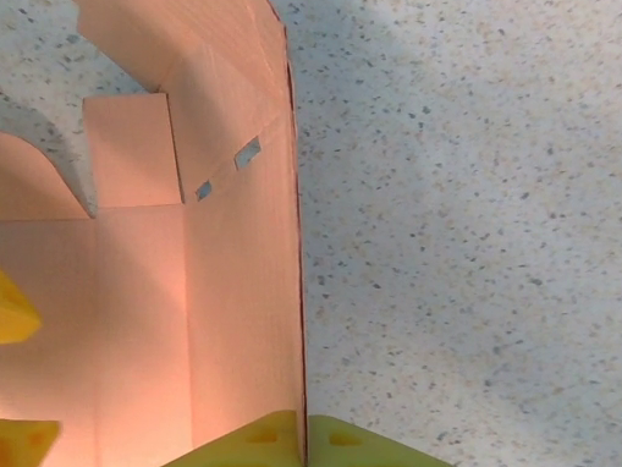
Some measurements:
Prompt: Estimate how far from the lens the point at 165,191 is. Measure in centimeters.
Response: 20.7 centimeters

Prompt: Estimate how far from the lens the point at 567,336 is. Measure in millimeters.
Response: 259 millimeters

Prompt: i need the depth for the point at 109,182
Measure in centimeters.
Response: 20.3 centimeters

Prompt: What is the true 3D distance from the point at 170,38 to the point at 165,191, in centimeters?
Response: 6.2 centimeters

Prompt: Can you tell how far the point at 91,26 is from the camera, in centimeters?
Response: 20.0 centimeters

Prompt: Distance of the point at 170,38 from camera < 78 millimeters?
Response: nope

